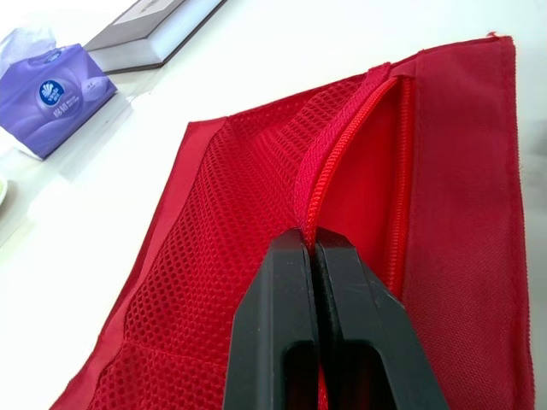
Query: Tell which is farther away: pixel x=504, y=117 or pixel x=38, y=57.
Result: Pixel x=38, y=57 is further.
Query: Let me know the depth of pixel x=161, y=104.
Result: Maybe 32.6 cm.
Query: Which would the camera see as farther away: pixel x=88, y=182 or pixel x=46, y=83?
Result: Pixel x=46, y=83 sits farther back.
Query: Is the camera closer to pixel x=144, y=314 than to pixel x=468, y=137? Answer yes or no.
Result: no
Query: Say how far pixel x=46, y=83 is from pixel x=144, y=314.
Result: roughly 32.2 cm
